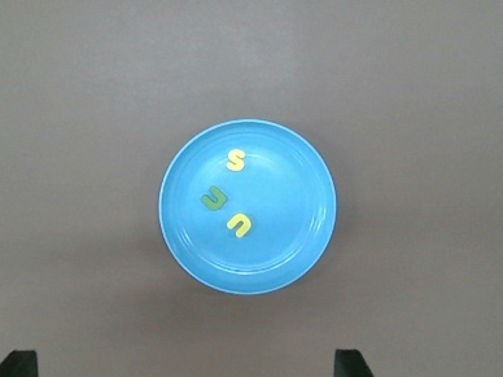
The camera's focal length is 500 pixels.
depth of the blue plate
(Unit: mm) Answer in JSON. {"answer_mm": 577}
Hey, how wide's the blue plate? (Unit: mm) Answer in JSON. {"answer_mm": 196}
